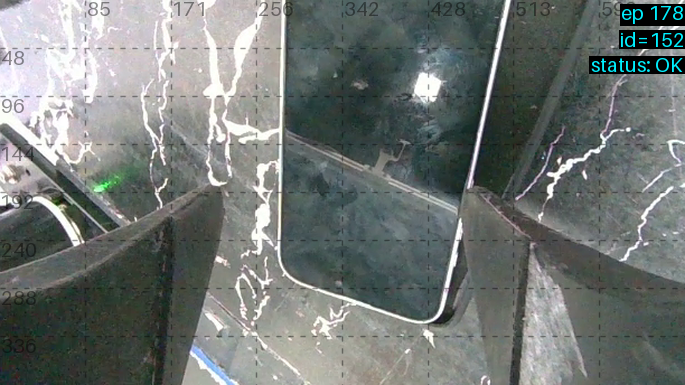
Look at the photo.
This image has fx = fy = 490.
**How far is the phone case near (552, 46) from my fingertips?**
That's about 78 mm.

